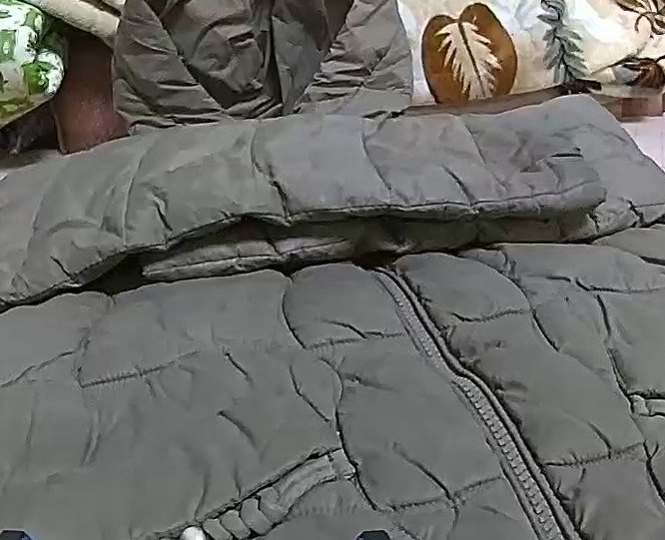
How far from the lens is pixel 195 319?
281mm

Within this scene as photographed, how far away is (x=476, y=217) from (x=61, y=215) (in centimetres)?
24.1

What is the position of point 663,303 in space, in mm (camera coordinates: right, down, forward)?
(176, 10, 292)

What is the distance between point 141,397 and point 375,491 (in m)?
0.104

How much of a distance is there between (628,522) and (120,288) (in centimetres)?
27.3

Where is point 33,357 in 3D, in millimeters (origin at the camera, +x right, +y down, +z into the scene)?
(-138, 38, 259)

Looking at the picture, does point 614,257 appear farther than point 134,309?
Yes

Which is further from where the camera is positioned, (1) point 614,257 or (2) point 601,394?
(1) point 614,257

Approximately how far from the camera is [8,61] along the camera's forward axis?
516 millimetres

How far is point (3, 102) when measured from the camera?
1.779ft

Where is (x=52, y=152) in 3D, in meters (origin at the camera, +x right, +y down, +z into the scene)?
(-0.329, -0.153, 0.683)

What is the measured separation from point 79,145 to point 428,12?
429 millimetres

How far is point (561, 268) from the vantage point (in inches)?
12.73

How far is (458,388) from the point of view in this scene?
0.233m

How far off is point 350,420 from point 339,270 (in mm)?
126

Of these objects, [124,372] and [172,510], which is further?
[124,372]

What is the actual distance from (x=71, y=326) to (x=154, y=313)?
0.141 ft

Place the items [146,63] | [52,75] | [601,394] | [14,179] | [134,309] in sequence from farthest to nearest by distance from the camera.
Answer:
[52,75]
[146,63]
[14,179]
[134,309]
[601,394]

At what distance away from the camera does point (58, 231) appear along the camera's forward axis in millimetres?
331

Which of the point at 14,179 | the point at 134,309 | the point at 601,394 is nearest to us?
the point at 601,394

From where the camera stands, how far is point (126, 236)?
1.006 feet

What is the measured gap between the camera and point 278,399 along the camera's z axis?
8.97 inches

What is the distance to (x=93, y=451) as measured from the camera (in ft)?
0.674
